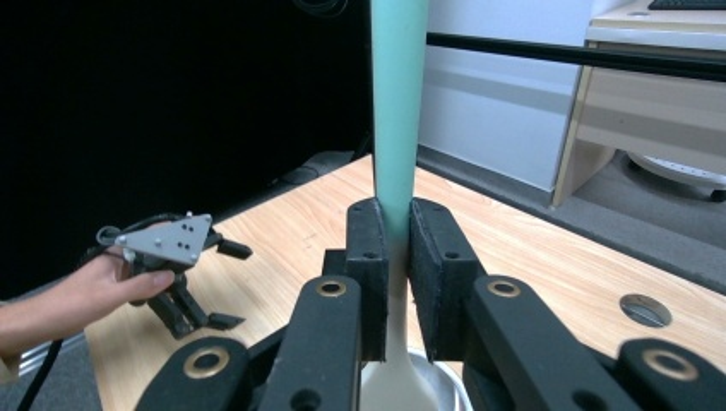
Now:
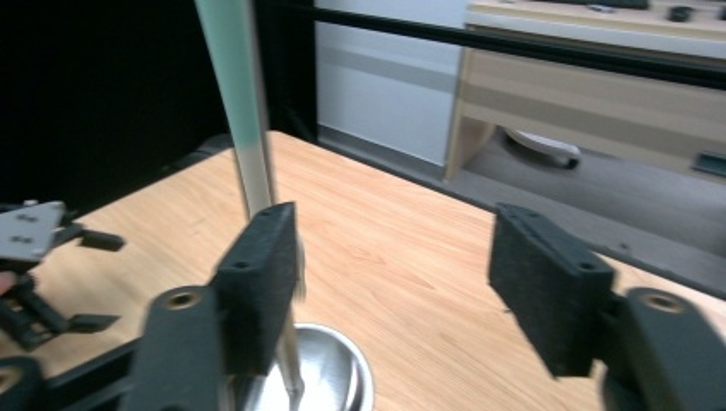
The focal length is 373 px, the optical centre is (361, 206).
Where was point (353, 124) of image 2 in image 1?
[454, 145]
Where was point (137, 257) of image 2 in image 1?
[259, 266]
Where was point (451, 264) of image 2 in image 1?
[566, 304]
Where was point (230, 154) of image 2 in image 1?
[339, 172]
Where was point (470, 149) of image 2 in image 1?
[583, 175]
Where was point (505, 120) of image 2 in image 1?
[630, 144]
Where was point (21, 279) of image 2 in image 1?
[177, 278]
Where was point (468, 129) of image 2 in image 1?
[582, 153]
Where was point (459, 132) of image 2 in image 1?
[571, 156]
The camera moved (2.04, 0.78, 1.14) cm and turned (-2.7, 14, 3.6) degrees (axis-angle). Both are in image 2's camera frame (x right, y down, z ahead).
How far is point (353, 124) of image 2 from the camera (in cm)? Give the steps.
In image 1: (454, 145)
Lens distortion: small
Corrected for the turn = (454, 145) rotated by (2.7, -14, -3.6) degrees = (357, 126)
Parallax in x = 357 - 353 = 4 px, too small to triangulate
Depth ≈ 192.4 cm
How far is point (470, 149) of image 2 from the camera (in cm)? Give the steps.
In image 1: (583, 175)
Lens distortion: small
Corrected for the turn = (583, 175) rotated by (2.7, -14, -3.6) degrees = (472, 151)
Parallax in x = 472 - 470 = 2 px, too small to triangulate
Depth ≈ 189.3 cm
